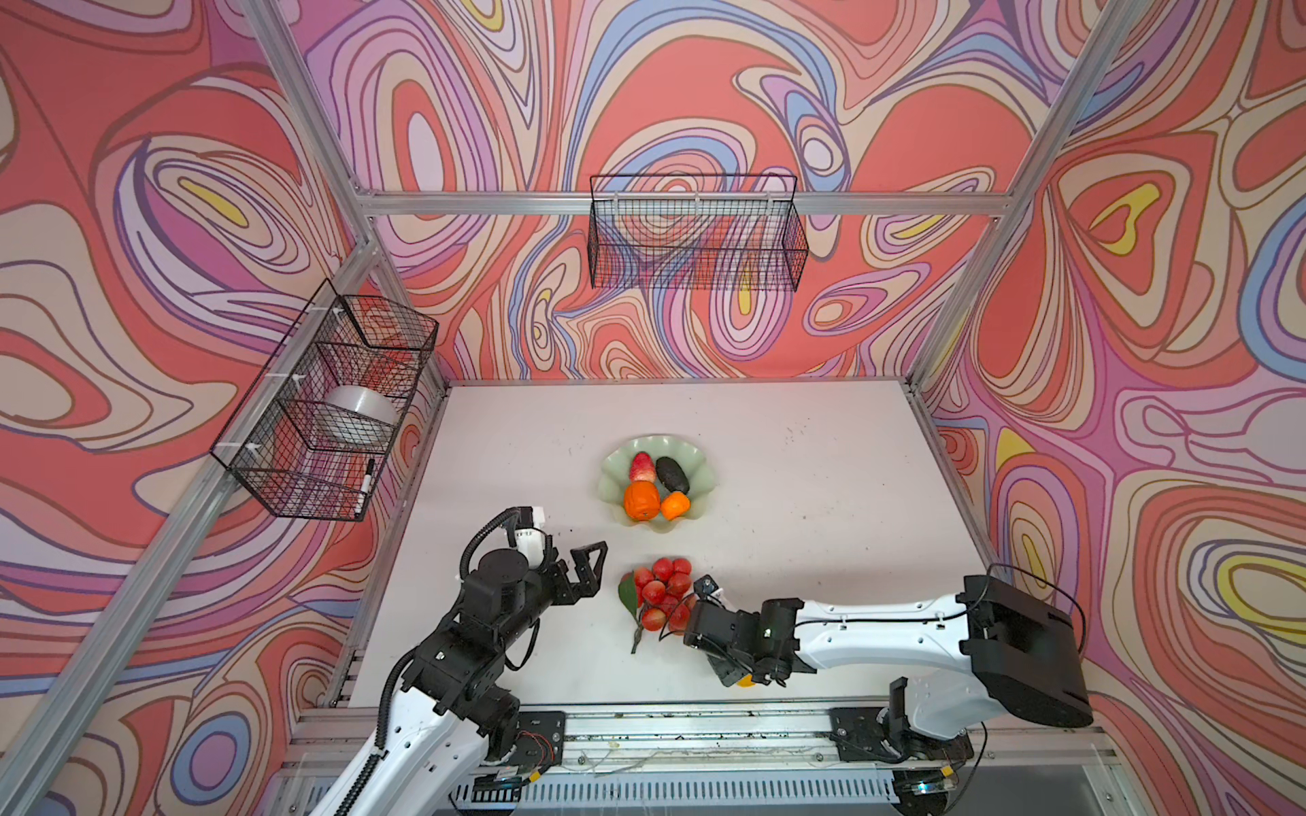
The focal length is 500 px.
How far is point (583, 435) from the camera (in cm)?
112.6
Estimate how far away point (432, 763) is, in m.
0.580
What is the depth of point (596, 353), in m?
1.221
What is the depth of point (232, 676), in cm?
64.4
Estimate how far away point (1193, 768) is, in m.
0.630
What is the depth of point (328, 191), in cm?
86.5
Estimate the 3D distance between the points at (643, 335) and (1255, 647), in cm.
104.8
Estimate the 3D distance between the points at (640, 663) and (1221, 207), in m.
0.981
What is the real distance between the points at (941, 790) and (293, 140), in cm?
137.3
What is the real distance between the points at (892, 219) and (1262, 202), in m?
0.507
